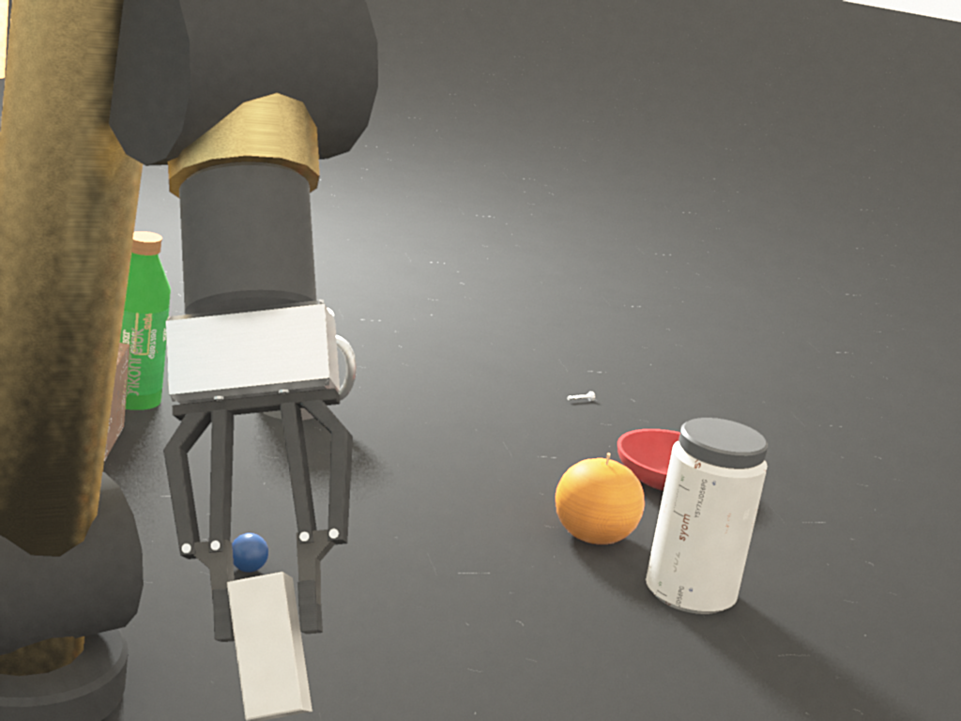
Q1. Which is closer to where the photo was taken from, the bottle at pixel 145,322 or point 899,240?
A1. The bottle at pixel 145,322.

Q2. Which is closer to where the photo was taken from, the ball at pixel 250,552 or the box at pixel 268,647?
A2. The box.

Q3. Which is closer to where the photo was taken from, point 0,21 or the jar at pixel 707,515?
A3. The jar at pixel 707,515.

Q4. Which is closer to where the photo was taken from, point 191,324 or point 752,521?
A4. Point 191,324.

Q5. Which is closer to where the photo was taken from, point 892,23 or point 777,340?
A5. Point 777,340.

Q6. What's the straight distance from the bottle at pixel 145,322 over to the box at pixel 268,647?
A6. 0.76 meters.

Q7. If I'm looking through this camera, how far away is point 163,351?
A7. 1.56 meters.

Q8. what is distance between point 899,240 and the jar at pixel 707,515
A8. 1.42 meters.

